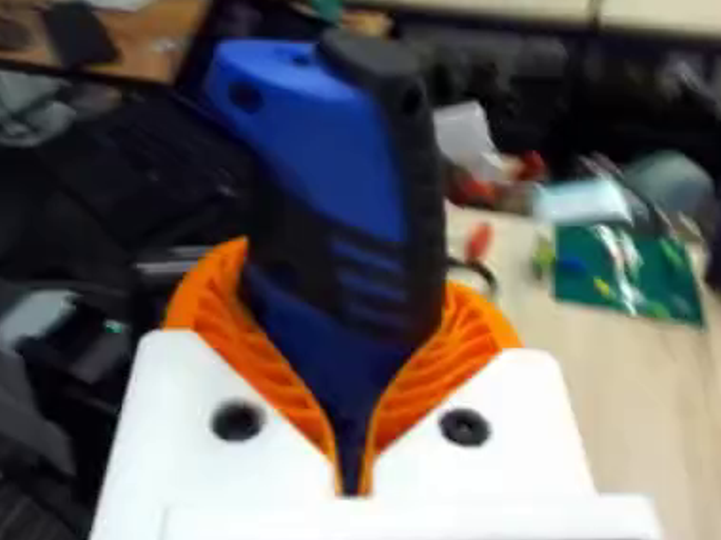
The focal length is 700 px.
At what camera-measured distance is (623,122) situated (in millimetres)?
2231

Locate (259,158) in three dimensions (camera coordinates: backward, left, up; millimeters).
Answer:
(-147, 22, 24)

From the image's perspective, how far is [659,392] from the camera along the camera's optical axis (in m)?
0.691

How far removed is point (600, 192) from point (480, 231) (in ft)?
0.769

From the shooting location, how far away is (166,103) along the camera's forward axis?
3.753ft

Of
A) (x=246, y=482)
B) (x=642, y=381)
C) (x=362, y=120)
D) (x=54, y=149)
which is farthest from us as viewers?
(x=54, y=149)

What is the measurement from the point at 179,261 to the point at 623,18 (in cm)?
207.2

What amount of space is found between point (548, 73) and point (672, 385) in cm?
254.1

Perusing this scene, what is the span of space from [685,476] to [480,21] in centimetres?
173.3

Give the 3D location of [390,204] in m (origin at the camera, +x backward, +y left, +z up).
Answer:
(-0.145, -0.006, 0.014)

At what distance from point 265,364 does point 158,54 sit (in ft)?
5.422

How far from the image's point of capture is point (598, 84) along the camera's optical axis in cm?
254.5

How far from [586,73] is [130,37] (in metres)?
1.704

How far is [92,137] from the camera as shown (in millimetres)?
1076

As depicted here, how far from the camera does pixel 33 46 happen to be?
1.618 metres

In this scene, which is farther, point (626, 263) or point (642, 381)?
point (626, 263)

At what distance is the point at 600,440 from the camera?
2.094 feet

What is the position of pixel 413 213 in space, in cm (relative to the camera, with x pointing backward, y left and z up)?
(-14.8, -1.1, 1.2)

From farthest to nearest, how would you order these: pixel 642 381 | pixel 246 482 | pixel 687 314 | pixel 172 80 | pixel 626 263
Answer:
pixel 172 80 > pixel 626 263 > pixel 687 314 > pixel 642 381 > pixel 246 482

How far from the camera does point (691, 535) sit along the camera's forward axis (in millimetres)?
566

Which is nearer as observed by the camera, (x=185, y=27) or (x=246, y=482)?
(x=246, y=482)

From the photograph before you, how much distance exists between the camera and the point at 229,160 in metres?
1.041

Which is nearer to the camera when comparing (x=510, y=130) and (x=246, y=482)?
(x=246, y=482)
